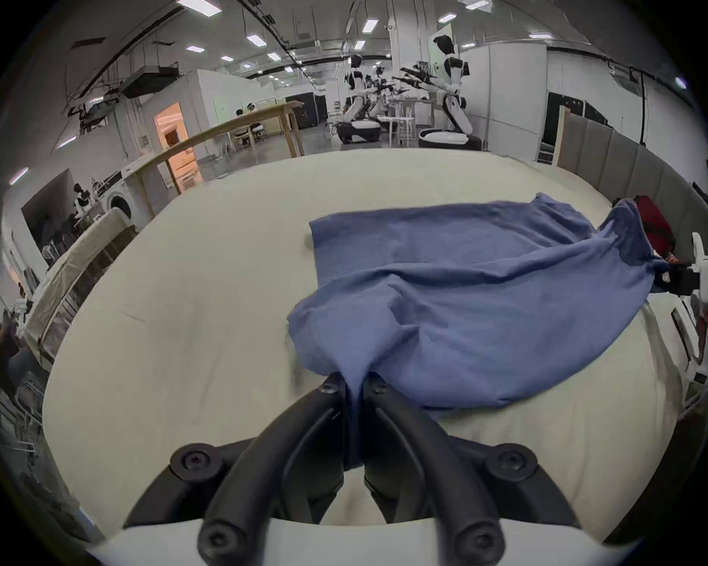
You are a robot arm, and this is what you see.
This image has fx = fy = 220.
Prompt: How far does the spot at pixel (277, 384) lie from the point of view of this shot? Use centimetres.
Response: 17.1 centimetres

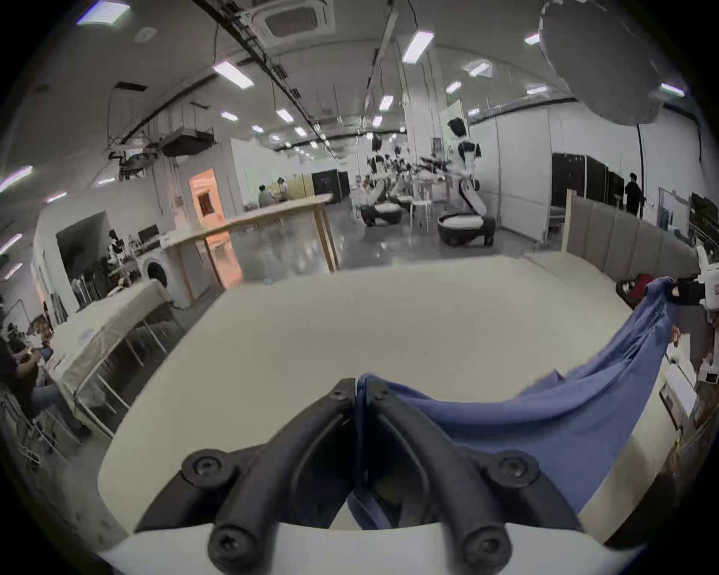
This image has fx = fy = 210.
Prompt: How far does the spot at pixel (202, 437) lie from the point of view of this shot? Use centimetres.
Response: 32.1 centimetres

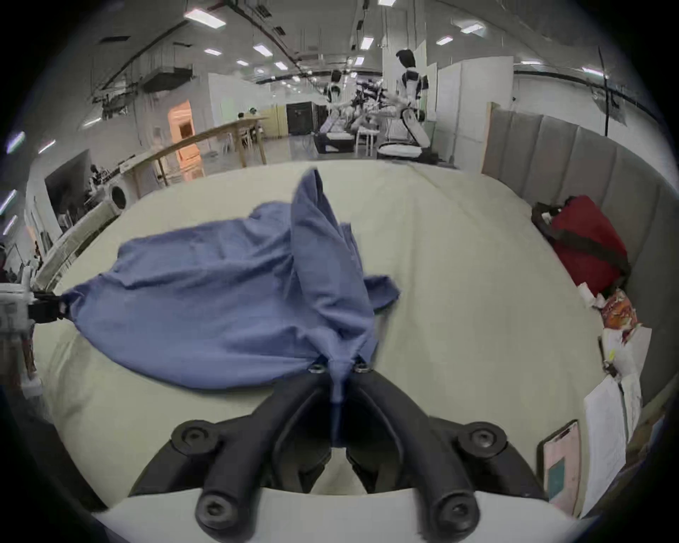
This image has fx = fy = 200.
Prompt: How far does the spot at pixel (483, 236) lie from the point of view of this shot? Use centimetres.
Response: 32.1 centimetres

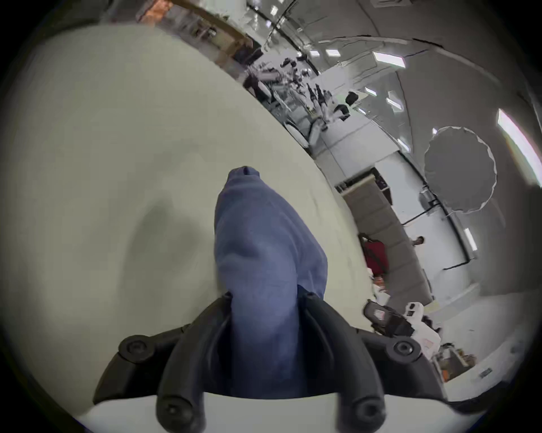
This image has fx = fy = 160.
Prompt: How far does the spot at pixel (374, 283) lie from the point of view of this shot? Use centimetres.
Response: 80.2 centimetres

